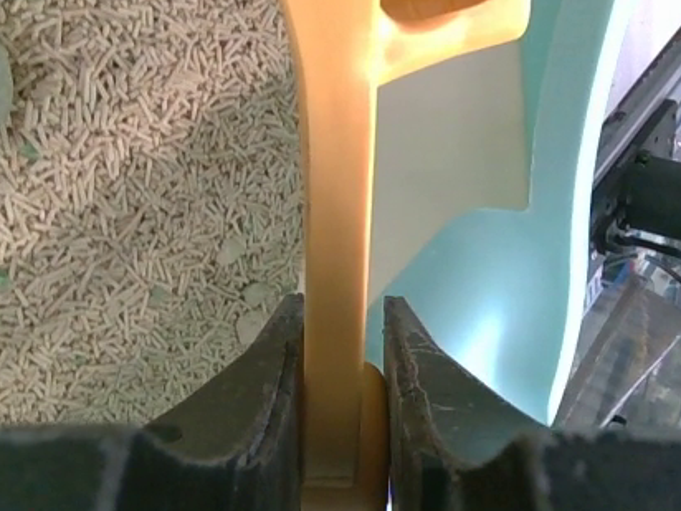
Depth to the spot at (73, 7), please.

6.2 in.

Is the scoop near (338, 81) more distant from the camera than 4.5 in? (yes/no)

No.

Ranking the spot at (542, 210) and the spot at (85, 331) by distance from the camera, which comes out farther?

The spot at (85, 331).

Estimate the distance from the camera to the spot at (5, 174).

6.3 in.

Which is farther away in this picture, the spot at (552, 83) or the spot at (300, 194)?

The spot at (300, 194).

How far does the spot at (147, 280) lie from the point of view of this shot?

7.9 in.

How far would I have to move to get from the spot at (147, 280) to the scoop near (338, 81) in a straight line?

5.2 in.

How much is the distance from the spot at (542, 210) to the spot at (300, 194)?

3.7 in.

